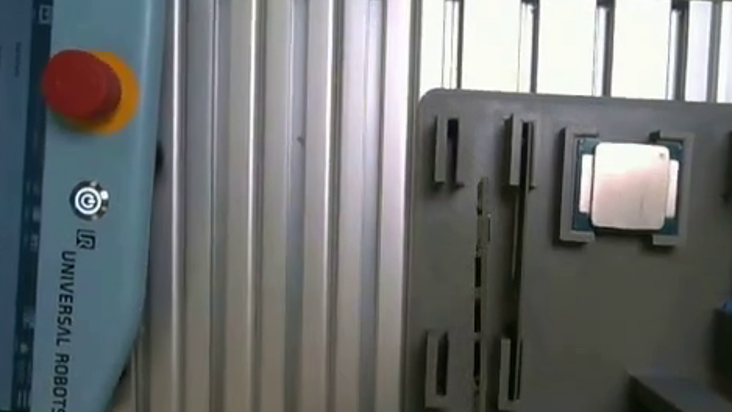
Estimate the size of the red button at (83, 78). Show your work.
Real size ~ 2.9 cm
Edges: (73, 119), (90, 53)
Size in the image = sqrt((90 - 73)**2 + (119 - 53)**2) = 68 px
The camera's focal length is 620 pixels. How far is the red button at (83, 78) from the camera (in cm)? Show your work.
Distance from the camera = focal length * real size / size in the image = 620 * 2.9 / 68 = 26.4 cm
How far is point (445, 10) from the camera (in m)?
0.322
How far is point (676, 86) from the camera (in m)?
0.325
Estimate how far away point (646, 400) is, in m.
0.303
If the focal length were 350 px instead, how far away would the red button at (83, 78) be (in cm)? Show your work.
Distance from the camera = focal length * real size / size in the image = 350 * 2.9 / 68 = 14.9 cm
